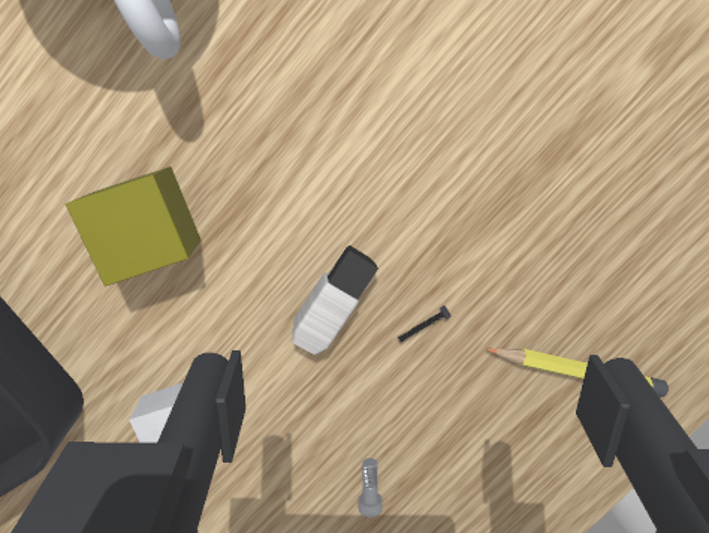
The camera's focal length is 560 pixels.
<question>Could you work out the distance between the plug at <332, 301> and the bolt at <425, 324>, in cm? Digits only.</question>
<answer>5.1</answer>
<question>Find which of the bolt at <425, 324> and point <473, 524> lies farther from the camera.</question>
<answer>point <473, 524></answer>
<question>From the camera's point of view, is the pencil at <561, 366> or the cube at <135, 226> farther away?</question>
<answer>pencil</answer>
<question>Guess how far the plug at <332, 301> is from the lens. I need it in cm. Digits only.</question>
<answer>24.7</answer>
